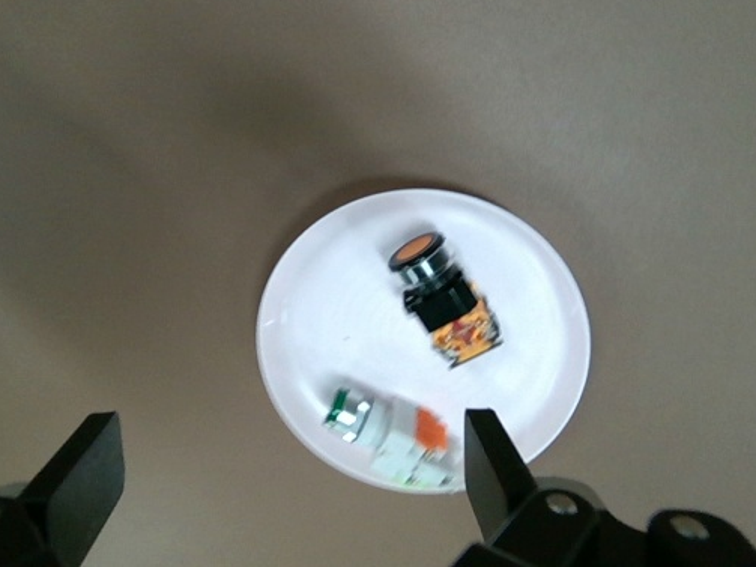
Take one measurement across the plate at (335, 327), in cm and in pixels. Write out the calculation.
Real size ≈ 17.7 cm
Edges: (257, 341), (589, 341)
Size in the image = 589 - 257 = 332 px
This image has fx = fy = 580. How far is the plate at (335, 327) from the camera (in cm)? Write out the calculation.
Depth = focal length × real size / size in the image = 580 × 17.7 / 332 = 30.9 cm
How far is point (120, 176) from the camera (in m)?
0.338
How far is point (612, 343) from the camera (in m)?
0.314
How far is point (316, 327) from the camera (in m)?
0.326
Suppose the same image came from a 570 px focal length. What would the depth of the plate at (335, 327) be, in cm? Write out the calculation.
Depth = focal length × real size / size in the image = 570 × 17.7 / 332 = 30.4 cm
